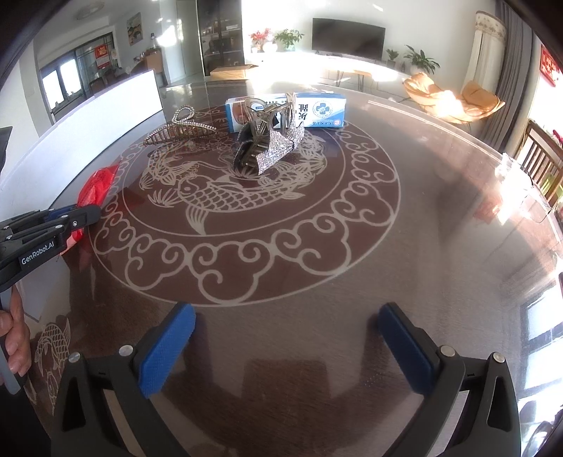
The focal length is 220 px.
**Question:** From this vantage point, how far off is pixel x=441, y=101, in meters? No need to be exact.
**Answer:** Approximately 1.02 m.

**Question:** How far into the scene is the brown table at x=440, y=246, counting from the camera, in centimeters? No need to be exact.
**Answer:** Approximately 13 cm.

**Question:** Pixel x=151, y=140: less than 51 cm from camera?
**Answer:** Yes.

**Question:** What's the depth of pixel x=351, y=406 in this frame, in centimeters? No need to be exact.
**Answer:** Approximately 8 cm.

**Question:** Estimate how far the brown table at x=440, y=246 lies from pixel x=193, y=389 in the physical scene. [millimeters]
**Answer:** Approximately 184 mm.

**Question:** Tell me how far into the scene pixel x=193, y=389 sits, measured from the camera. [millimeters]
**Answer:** Approximately 81 mm.

